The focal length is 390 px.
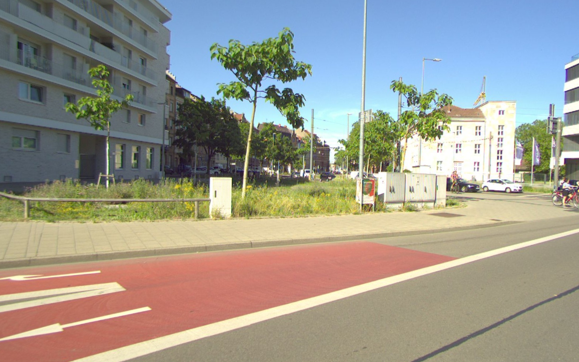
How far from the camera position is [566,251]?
26.9 ft

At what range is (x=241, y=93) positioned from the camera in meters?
14.2

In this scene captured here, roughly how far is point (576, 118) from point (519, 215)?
63927mm

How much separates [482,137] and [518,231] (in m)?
76.5

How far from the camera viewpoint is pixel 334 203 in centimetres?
1439

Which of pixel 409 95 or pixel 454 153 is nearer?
pixel 409 95

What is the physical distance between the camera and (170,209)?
38.8 feet

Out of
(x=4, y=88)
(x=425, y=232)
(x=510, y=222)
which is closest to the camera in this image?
(x=425, y=232)

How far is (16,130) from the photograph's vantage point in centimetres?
2536

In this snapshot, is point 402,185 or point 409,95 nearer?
point 402,185

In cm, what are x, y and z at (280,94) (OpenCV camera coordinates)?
(-33, -306, 1441)

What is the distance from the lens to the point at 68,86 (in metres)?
28.9

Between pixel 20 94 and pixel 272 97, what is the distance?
2053cm

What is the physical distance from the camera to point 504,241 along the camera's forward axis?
9167 millimetres

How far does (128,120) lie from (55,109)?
9430 millimetres

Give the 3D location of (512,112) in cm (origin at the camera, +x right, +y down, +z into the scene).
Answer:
(4337, -1283, 7711)

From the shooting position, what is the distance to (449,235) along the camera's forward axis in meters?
10.1

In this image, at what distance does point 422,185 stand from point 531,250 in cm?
770

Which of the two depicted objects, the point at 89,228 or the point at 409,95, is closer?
the point at 89,228

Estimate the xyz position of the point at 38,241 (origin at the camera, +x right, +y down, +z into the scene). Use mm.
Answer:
(-4697, 1094, 7229)

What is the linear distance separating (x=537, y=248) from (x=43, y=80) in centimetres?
2980

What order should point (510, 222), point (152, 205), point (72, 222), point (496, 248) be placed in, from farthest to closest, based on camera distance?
point (510, 222)
point (152, 205)
point (72, 222)
point (496, 248)

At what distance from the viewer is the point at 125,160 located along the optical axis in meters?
37.5
